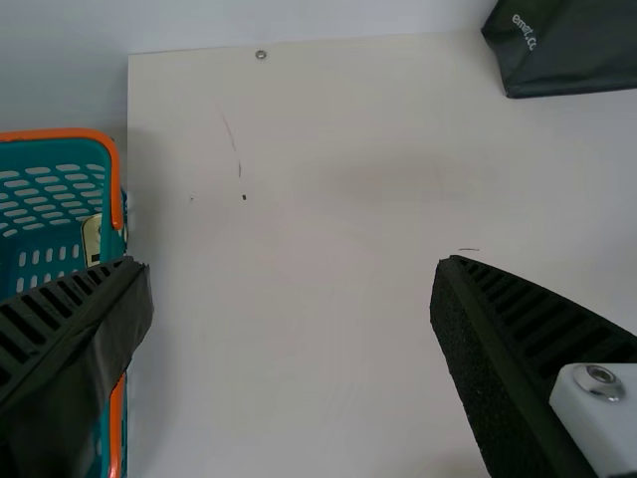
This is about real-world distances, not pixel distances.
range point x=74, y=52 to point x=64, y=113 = 118 millimetres
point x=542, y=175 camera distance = 475 millimetres
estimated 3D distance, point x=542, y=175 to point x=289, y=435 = 415 millimetres
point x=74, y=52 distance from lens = 475 millimetres
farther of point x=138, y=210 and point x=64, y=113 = Point x=64, y=113
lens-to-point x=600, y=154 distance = 492 millimetres
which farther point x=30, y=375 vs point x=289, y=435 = Point x=289, y=435
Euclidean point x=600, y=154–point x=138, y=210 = 567 millimetres
